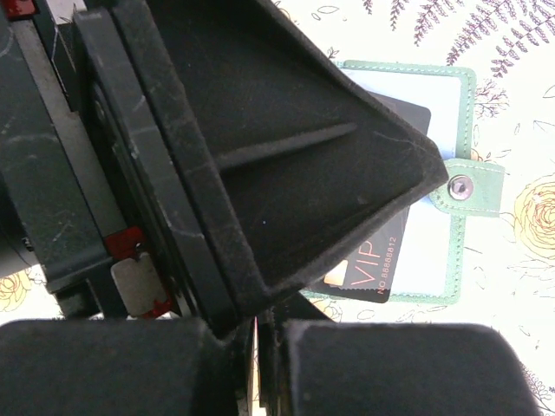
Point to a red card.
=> Can't see any red card
